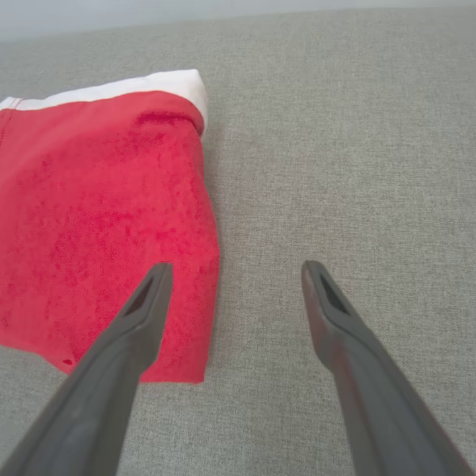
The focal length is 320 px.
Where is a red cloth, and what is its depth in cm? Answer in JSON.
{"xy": [80, 205], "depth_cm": 18.2}
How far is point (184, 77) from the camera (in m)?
0.192
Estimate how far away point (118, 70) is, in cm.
29.6
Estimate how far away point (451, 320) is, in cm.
17.7
